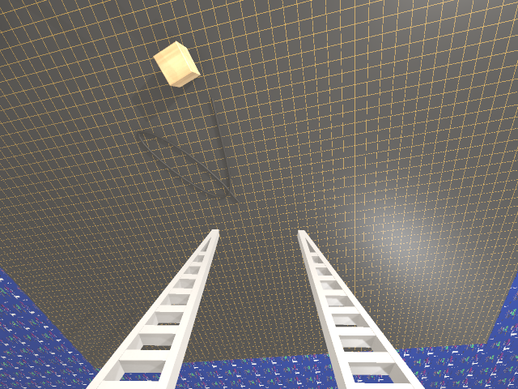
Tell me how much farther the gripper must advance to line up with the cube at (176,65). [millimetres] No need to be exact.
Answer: The cube at (176,65) is 133 mm ahead.
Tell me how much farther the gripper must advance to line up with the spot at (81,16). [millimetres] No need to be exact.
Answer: The spot at (81,16) is 169 mm ahead.
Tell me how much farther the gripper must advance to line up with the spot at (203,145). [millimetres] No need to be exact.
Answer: The spot at (203,145) is 164 mm ahead.
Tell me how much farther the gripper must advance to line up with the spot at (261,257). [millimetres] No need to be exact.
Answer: The spot at (261,257) is 160 mm ahead.
